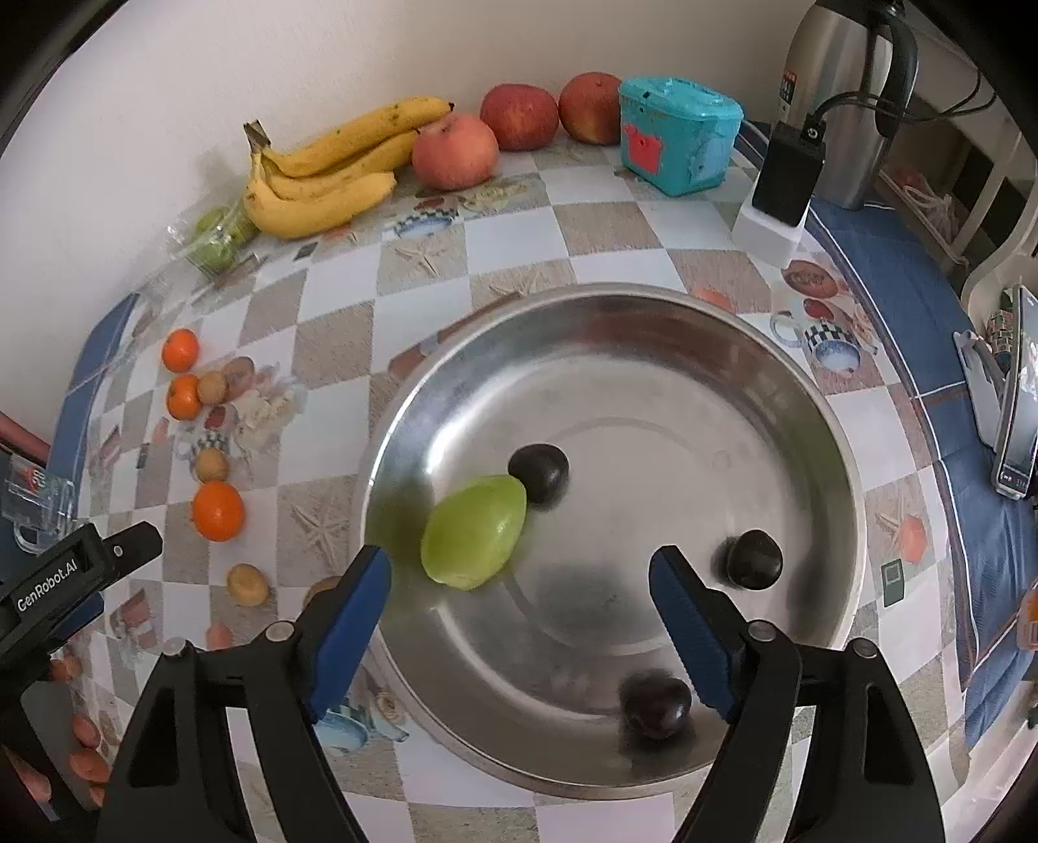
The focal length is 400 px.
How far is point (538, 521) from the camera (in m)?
0.184
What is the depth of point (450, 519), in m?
0.156
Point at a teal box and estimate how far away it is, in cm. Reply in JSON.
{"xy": [679, 130], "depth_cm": 19.5}
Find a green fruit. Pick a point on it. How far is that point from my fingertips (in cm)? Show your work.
Where the fingertips would meet: pixel (520, 555), depth: about 12.9 cm
Green fruit: pixel (473, 528), depth: about 15.4 cm
Ahead = object depth - fingertip depth = 15.4 - 12.9 = 2.5 cm
Right of the fingertips: about -1.8 cm
Down from the fingertips: about -0.4 cm
Distance = sqrt(ahead^2 + right^2 + down^2) = sqrt(2.5^2 + (-1.8)^2 + (-0.4)^2) = 3.1 cm
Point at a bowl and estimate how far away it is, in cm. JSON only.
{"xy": [693, 434], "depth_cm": 18.7}
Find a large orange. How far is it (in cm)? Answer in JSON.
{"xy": [218, 508], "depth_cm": 18.0}
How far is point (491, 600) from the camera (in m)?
0.174
